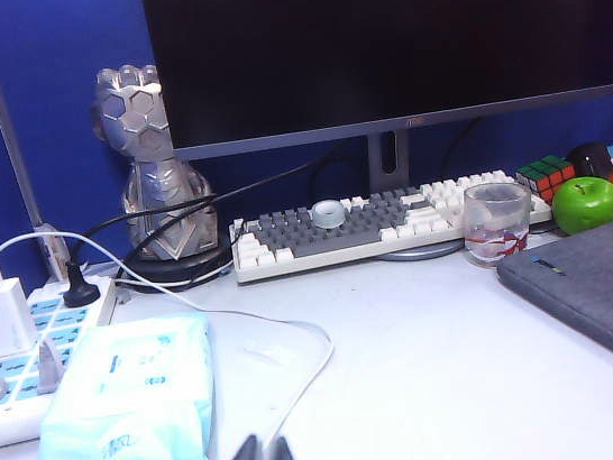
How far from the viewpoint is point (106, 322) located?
0.597m

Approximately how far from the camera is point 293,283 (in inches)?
26.23

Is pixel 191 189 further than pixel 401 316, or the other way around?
pixel 191 189

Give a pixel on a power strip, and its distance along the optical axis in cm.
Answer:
(15, 361), 49.4 cm

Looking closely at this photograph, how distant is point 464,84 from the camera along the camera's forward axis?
672mm

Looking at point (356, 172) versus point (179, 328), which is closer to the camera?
point (179, 328)

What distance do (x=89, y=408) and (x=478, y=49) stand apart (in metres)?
0.599

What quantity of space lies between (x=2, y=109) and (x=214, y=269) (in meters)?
0.362

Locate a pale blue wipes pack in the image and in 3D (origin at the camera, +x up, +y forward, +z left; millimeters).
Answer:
(128, 399), at (-129, 387, 134)

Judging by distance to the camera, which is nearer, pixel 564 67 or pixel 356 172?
pixel 564 67

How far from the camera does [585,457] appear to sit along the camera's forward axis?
1.139 feet

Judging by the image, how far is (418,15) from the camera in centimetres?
63.0

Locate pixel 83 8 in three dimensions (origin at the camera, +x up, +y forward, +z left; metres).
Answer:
(0.293, 0.688, 0.294)

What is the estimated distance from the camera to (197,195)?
2.290 feet

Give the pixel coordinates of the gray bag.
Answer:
[610, 284]

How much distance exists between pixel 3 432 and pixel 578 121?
36.32 inches

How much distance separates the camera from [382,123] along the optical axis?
666 millimetres

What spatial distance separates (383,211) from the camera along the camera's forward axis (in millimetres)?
740

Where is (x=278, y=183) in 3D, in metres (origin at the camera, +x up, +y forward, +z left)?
(0.074, 0.815, 0.044)

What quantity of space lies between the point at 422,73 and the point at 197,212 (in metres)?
0.350
